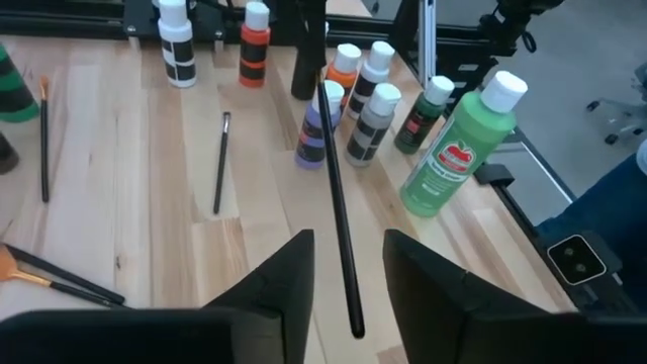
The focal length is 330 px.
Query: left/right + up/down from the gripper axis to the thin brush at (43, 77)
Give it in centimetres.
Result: left by 32.7 and up by 4.5
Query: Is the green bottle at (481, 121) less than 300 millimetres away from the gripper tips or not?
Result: Yes.
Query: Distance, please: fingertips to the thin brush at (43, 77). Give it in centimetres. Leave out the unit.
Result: 43.6
